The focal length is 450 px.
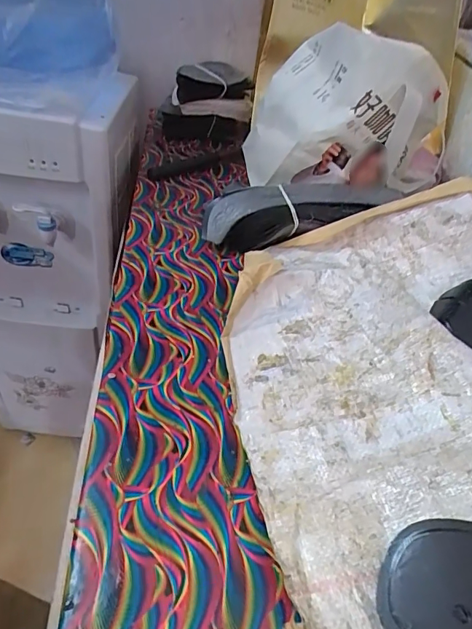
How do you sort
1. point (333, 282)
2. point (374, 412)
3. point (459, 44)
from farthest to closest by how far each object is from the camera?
point (459, 44) → point (333, 282) → point (374, 412)

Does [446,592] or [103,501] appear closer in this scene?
[446,592]

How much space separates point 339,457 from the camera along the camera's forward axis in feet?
1.244

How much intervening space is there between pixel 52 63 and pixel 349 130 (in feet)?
1.260

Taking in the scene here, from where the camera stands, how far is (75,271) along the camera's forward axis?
0.782 meters

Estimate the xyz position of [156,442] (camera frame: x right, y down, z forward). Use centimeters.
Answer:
(-6.5, 10.5, 37.0)

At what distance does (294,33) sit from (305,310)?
1.890ft

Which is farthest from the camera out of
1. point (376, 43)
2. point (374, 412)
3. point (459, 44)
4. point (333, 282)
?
point (459, 44)

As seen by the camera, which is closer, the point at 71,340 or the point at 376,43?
the point at 376,43

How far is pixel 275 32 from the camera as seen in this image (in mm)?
785

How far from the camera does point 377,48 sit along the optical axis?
593 mm

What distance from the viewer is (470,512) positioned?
32.5cm

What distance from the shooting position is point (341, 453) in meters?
0.382

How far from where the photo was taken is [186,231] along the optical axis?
60.0 centimetres

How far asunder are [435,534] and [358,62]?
572 mm

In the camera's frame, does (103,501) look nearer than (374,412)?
Yes

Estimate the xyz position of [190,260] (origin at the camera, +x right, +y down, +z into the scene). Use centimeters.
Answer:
(-5.6, -6.7, 55.8)

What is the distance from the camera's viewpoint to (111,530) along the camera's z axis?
0.315 metres

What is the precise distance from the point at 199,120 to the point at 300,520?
2.368ft

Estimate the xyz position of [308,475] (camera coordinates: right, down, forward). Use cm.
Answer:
(5.9, 13.0, 36.6)

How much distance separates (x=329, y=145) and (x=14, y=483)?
100.6cm

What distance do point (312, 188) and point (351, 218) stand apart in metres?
0.087

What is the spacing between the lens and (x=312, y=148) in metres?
0.630
